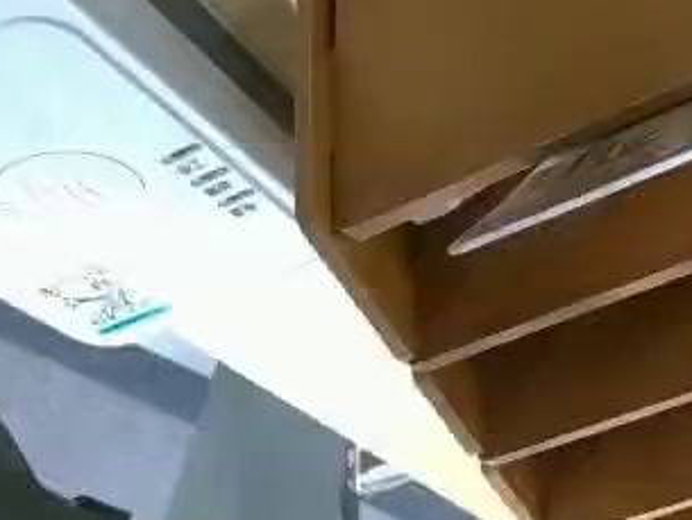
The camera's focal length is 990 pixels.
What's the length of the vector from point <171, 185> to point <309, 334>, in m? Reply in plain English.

The Euclidean distance from point <171, 185> to point <309, 334> measures 0.110 m.

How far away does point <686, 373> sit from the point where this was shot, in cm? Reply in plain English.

Measured from the camera, point <686, 373> is 17.1 cm away.

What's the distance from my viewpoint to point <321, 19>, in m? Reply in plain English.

Measured from the camera, point <321, 19> is 0.200 m away.

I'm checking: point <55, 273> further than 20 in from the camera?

No.

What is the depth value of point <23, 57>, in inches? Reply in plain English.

Measured from the camera, point <23, 57> is 7.9 in away.

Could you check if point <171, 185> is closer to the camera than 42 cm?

Yes.

